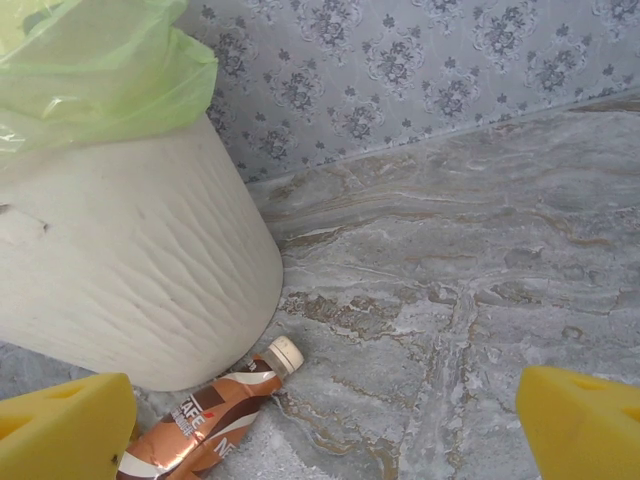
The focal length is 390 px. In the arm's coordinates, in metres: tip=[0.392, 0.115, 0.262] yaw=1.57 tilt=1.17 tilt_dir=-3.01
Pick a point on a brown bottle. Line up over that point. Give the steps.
Brown bottle: pixel (205, 427)
Going straight down, the gripper lands: below the picture
Offset right in the picture: about -0.159 m
Offset up in the picture: about 0.053 m
Picture right, in the arm's axes = (cos(yaw), sin(yaw)) = (cos(1.57), sin(1.57)) = (0.001, 1.000)
Picture up, in the arm's axes = (-sin(yaw), cos(yaw)) = (-1.000, 0.001)
Move = offset right * picture right + offset up * picture up = -0.159 * (0.001, 1.000) + 0.053 * (-1.000, 0.001) = (-0.053, -0.159) m
Goal = tip + move = (0.392, 0.115) + (-0.053, -0.159) = (0.339, -0.044) m
Distance to move = sqrt((-0.053)^2 + (-0.159)^2) = 0.168 m
Lined up before moving (within 0.02 m)? 0.168 >= 0.02, so no
